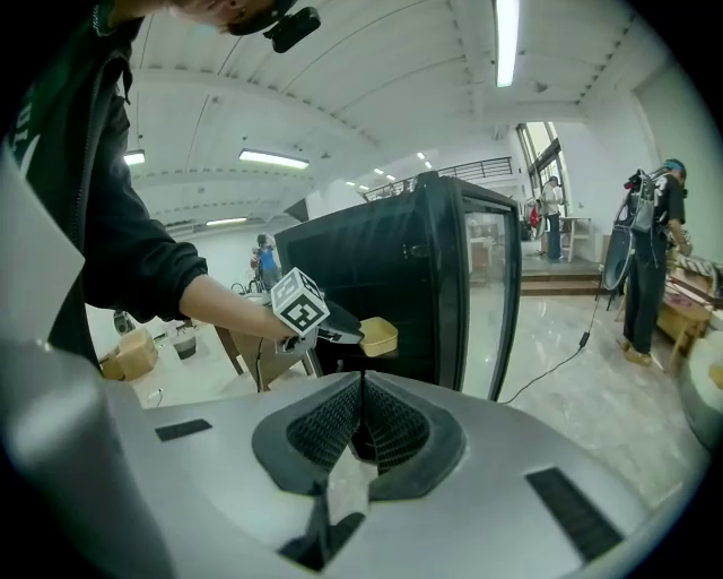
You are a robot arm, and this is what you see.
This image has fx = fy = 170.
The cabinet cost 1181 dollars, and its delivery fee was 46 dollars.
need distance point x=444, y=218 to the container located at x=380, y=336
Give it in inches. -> 15.3
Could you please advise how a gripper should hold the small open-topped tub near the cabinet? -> Gently, by its rim
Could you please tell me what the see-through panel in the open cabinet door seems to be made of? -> It seems to be made of glass or clear plastic.
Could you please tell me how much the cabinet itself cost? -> The cabinet cost 1181 dollars.
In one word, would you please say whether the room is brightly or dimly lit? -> Brightly
